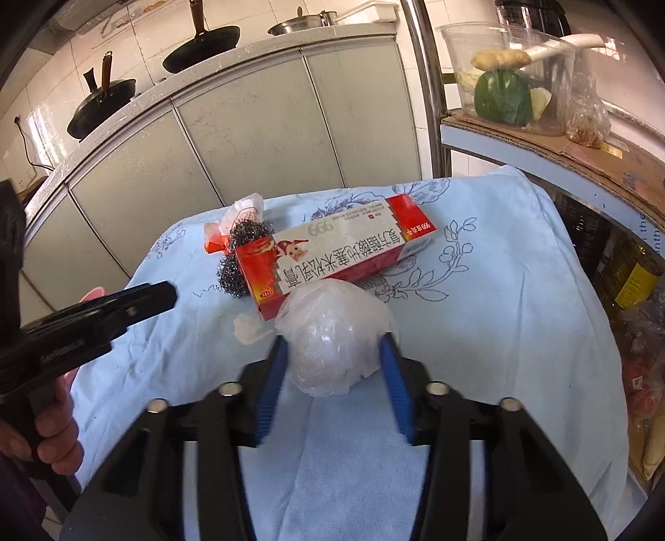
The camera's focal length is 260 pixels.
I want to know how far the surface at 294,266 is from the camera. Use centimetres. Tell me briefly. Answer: The range from the camera to the surface at 294,266 is 14.2 centimetres.
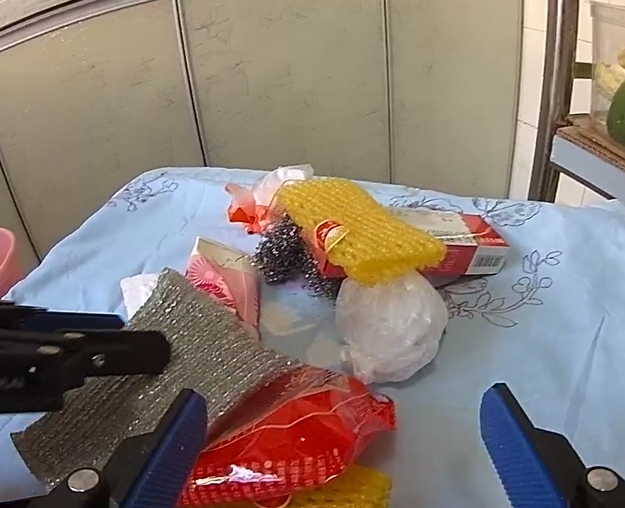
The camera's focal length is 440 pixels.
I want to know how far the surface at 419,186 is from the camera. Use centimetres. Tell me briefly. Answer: The range from the camera to the surface at 419,186 is 101.7 centimetres.
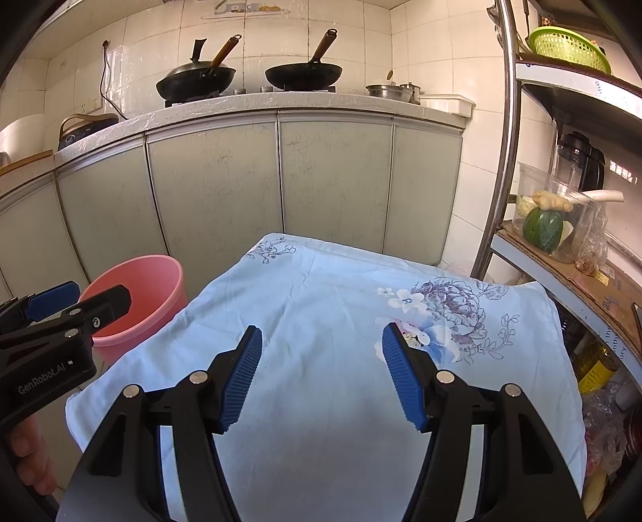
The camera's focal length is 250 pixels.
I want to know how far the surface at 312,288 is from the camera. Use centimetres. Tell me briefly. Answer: The range from the camera to the surface at 312,288 is 33.1 centimetres.
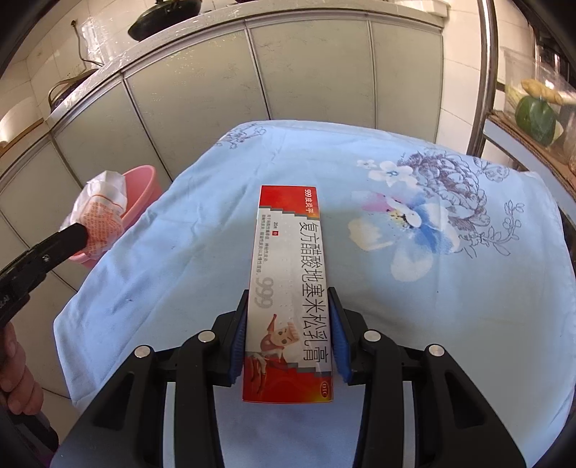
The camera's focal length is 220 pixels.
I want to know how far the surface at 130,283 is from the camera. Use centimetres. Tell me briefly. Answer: The range from the camera to the surface at 130,283 is 17.5 centimetres.
